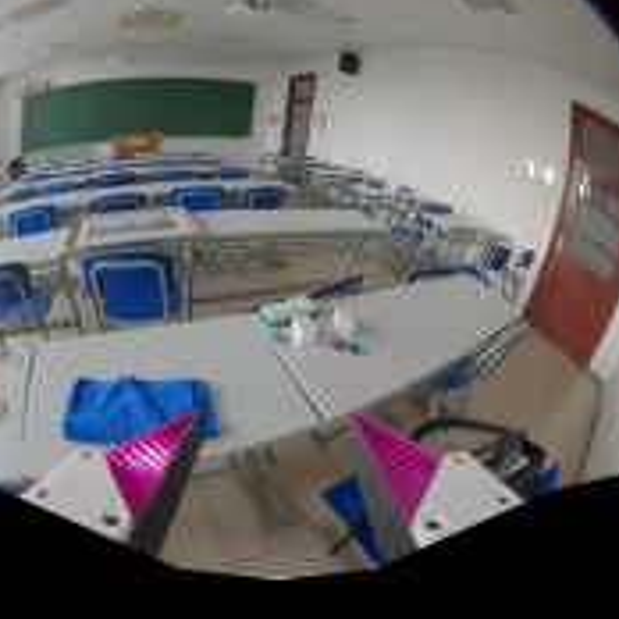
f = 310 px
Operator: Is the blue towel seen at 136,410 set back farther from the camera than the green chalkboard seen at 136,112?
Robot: Nope.
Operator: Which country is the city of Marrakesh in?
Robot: Morocco
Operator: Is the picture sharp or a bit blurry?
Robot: A bit blurry
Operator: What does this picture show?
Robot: It shows a classroom with rows of desks and blue chairs, seen from behind a gripper with two pink-and-grey fingers.
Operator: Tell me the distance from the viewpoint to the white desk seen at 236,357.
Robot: 0.70 m.
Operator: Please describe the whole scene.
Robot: This is a classroom with white walls, long pale desks, blue chairs and a green chalkboard at the front. A blue cloth and a few small items lie on the nearest desks, and a dark bag rests on a chair. There are reddish-brown doors along the right side, and a gripper's two fingers reach in from the bottom.
